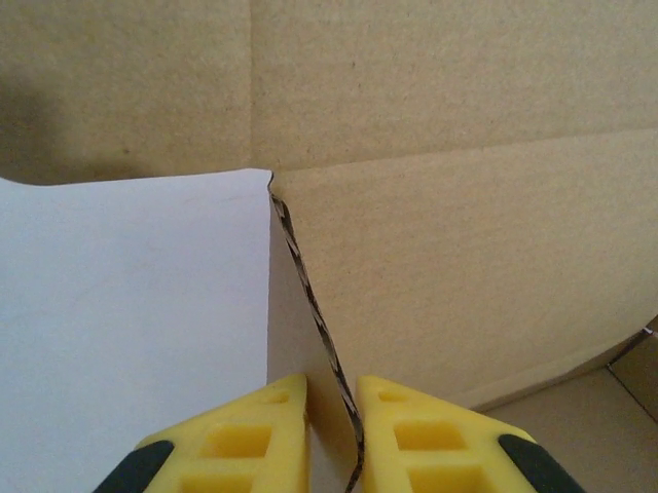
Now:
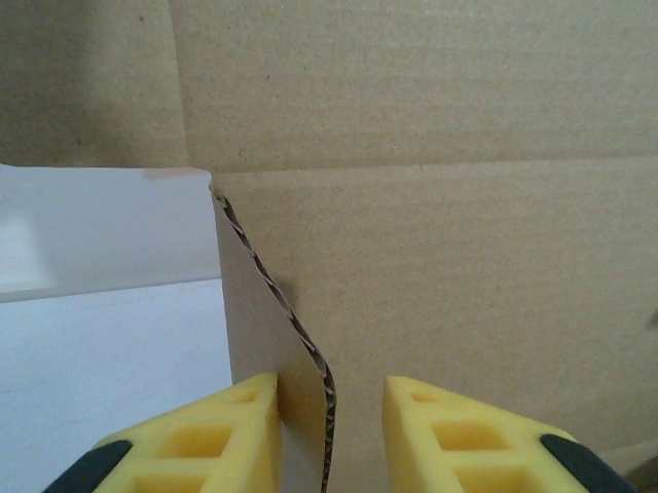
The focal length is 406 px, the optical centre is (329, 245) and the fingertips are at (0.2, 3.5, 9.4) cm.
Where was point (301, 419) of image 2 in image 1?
[328, 421]
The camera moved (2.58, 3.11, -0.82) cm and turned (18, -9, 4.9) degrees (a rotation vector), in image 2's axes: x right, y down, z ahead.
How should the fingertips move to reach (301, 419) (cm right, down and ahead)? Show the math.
Match in image 1: (328, 421)
Lens distortion: small
Without the rotation = (328, 421) rotated by (-18, 9, -4.9) degrees = (425, 605)
Parallax in y = 605 - 419 = 186 px
Pixels from centre = 605 - 245 = 360 px
Depth = (focal length * move down - pixels from centre * move ahead) / parallax = (406 * 3.11 - 360 * (-0.82)) / 186 = (1262.66 - (-295.2)) / 186 = 1557.86 / 186 = 8.4 cm
Right of the camera = (x - centre x) * depth / focal length = (301 - 329) * 8.4 / 406 = -0.6 cm
Down from the camera = (y - centre y) * depth / focal length = (419 - 245) * 8.4 / 406 = 3.6 cm
Offset = (right, down, depth) - fingertips = (-0.6, 3.6, 8.4) - (0.2, 3.5, 9.4) = (-0.8, 0.1, -1.0) cm
Between the fingers? yes
